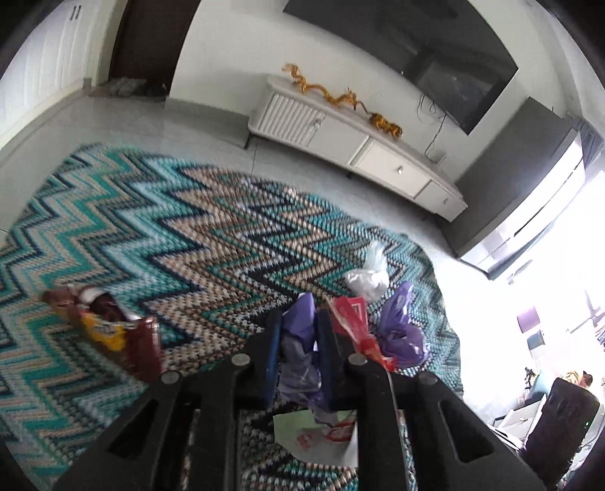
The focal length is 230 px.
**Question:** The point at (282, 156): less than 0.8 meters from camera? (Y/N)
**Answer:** N

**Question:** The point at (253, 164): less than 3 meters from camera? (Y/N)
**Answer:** Y

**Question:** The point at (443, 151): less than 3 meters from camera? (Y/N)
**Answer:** Y

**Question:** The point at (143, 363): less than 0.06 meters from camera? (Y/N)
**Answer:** N

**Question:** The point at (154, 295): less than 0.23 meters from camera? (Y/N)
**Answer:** Y

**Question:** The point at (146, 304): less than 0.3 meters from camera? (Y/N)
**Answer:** Y

